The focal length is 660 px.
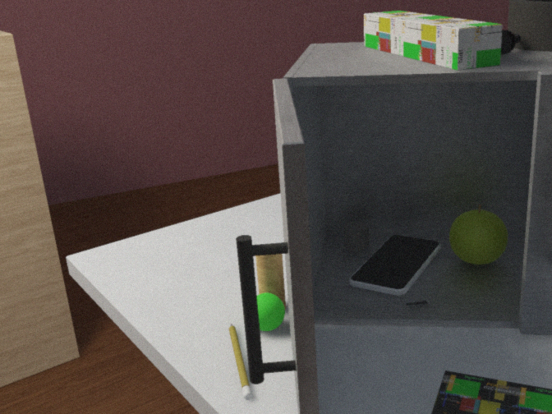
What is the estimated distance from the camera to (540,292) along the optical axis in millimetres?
632

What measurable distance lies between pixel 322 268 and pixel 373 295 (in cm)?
9.2

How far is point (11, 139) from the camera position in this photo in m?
1.90

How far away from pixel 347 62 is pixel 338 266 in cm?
26.2

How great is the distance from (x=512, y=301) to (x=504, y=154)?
0.21 m

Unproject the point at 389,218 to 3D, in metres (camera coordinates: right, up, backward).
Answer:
(0.154, -0.015, -0.884)

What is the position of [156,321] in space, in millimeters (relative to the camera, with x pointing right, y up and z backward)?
(-132, -127, -735)

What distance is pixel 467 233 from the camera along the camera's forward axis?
759 millimetres

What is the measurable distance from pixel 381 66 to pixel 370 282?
250 mm

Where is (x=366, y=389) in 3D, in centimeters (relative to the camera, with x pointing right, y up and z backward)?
(8.2, -16.6, -59.3)

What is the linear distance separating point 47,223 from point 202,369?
4.974ft

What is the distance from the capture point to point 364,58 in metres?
0.69

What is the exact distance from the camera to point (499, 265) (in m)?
0.78

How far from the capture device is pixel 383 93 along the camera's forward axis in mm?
824

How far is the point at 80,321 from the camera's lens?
242.9cm

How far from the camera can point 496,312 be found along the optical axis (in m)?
0.68

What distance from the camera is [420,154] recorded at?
2.773 ft
